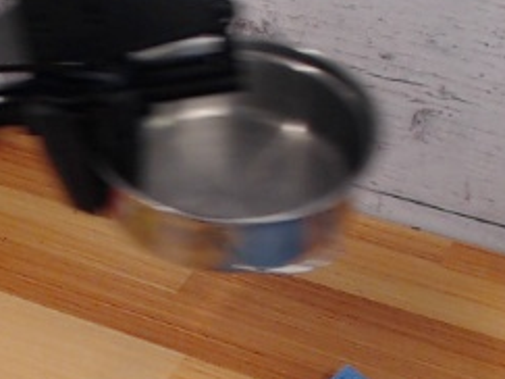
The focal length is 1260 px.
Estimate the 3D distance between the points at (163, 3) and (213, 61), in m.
0.024
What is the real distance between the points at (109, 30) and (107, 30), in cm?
0.1
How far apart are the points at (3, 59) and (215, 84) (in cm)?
6.8
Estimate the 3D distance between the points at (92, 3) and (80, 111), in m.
0.046
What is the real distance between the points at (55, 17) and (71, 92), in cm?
3.4
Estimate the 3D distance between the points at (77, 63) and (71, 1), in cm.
2.1
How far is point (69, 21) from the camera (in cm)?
37.9
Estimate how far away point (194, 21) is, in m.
0.389
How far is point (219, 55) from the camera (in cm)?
40.2
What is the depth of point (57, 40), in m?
0.384
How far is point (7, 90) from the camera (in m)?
0.412
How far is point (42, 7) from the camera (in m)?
0.374
